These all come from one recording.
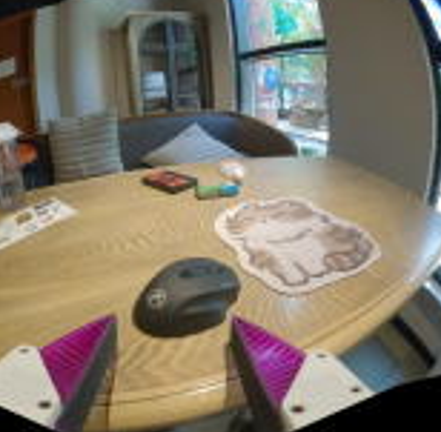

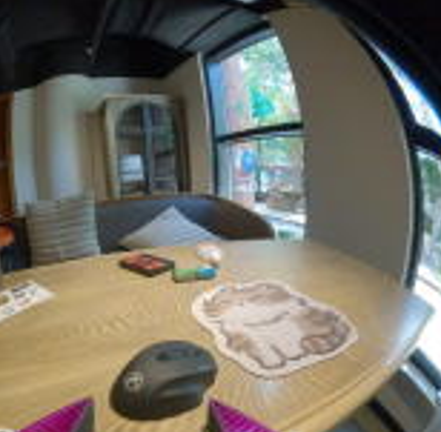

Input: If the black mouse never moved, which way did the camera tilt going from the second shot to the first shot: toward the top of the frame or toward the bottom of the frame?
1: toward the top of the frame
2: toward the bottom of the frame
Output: 2: toward the bottom of the frame
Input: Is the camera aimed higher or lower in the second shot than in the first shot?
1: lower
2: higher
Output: 2: higher
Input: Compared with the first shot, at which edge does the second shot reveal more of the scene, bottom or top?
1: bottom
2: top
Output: 2: top
